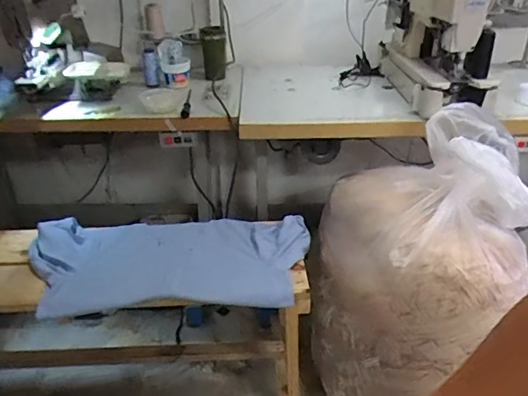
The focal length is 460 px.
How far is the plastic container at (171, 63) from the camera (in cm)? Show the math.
Edges: (170, 38), (179, 87)
Real span ≈ 15.7 cm
Span in pixels = √((179 - 170)² + (87 - 38)²) = 50 px
Distance from the camera = focal length × real span / span in pixels = 460 × 15.7 / 50 = 144.4 cm
